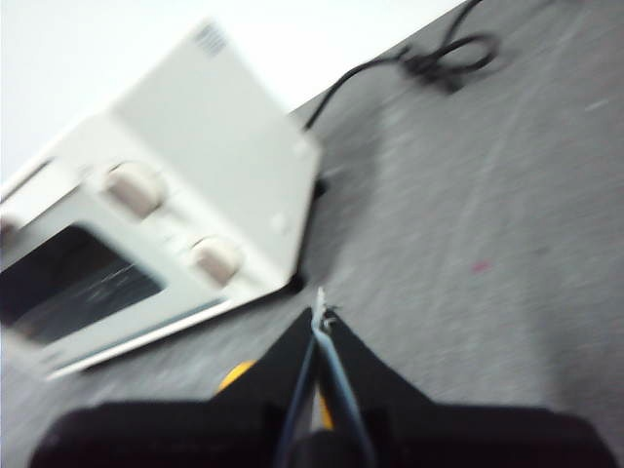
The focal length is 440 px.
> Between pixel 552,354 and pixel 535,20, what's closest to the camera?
Pixel 552,354.
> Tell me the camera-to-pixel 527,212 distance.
280 millimeters.
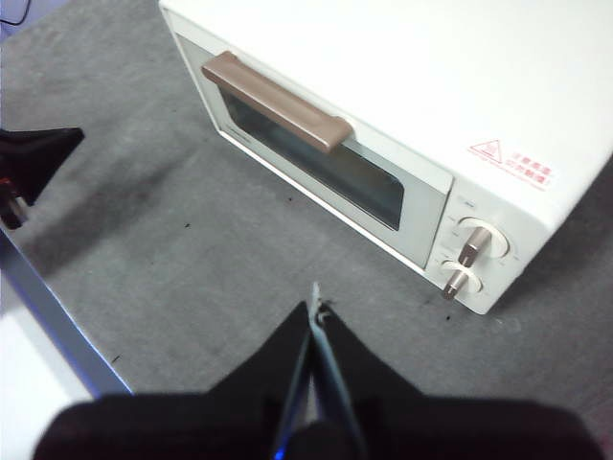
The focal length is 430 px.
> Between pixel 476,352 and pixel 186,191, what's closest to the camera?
Pixel 476,352.
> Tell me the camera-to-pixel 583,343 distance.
399 millimeters.
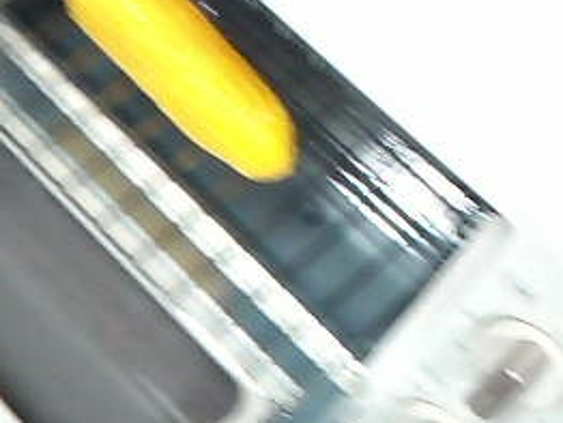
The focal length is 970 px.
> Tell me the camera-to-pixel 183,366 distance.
472 millimeters.
